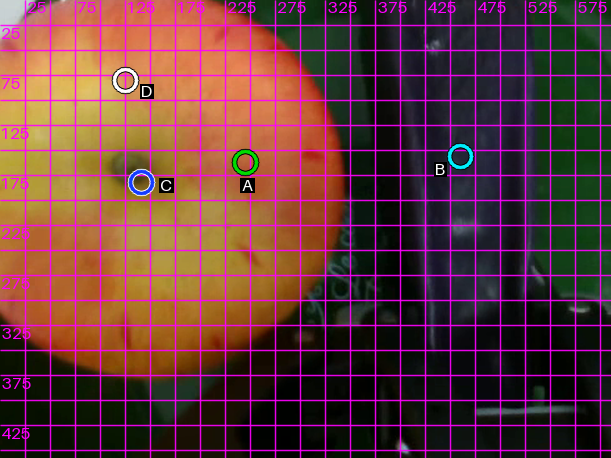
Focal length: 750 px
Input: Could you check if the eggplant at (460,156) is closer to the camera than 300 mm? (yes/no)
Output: Yes.
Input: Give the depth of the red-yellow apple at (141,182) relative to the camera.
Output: 149 mm.
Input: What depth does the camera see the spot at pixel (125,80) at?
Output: 150 mm.
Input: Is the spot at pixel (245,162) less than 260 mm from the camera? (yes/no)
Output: Yes.
